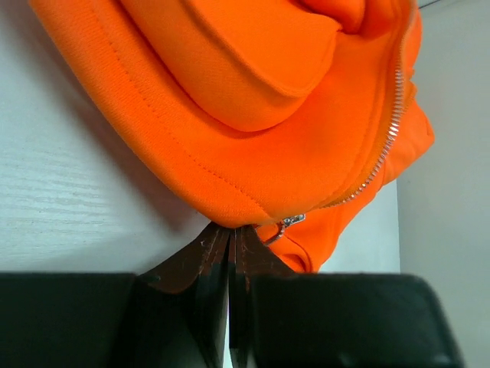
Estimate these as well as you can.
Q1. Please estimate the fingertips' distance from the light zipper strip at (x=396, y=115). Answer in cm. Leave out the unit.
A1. 10.2

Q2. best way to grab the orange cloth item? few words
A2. pinch a loose fold gently

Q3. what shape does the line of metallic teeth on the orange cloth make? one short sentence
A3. It makes a curved line.

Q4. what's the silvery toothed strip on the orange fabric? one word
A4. zipper

